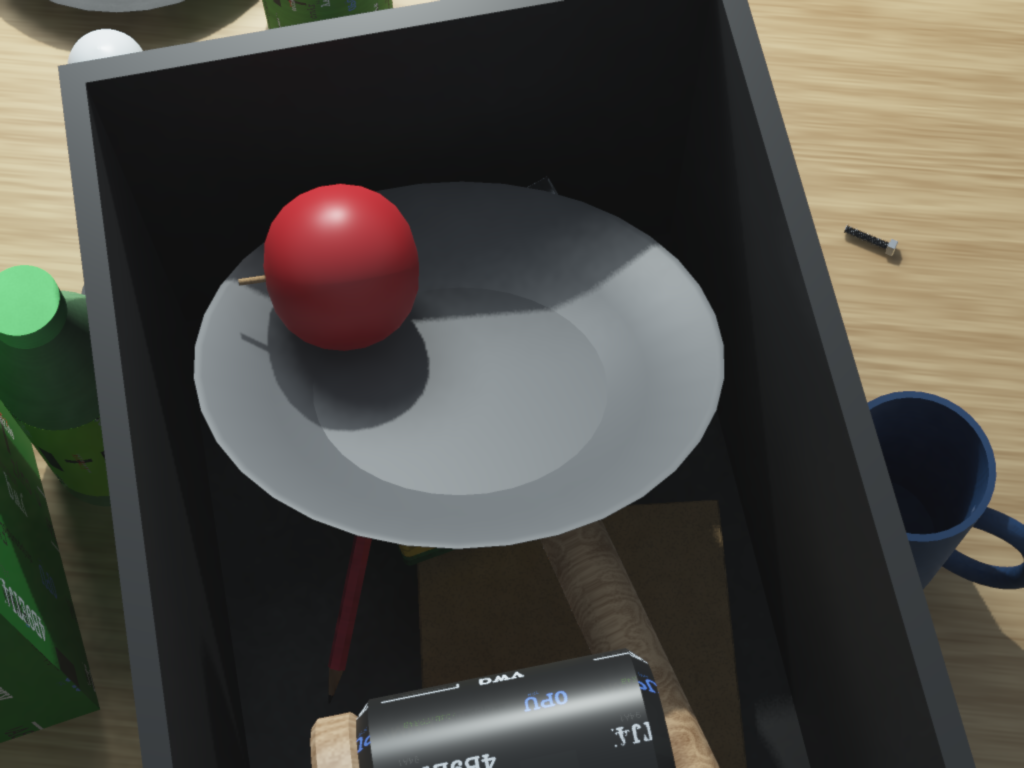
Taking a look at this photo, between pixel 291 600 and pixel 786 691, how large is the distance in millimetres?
227

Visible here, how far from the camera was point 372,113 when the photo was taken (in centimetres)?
72.4

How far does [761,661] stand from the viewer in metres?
0.801

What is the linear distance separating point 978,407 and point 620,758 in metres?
0.361

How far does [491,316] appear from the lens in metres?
0.714

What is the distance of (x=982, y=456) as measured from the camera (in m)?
0.737

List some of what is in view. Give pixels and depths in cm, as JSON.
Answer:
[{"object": "plate", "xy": [477, 380], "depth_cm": 68.8}]

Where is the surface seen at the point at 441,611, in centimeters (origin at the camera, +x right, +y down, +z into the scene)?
(-3.0, 9.5, 74.8)

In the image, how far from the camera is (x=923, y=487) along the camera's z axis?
815 millimetres

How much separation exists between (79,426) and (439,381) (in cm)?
16.2

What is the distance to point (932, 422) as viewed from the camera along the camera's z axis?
75.8cm

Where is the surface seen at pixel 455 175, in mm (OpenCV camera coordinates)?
(-25, -92, 785)

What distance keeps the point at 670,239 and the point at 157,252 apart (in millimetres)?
252

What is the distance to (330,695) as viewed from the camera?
2.486ft

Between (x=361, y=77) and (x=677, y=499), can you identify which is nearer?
(x=361, y=77)

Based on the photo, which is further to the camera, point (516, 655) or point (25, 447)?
point (25, 447)

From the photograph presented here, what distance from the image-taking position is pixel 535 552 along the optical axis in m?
0.757

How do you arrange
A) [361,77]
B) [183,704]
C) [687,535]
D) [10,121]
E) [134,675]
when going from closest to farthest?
[134,675], [183,704], [361,77], [687,535], [10,121]
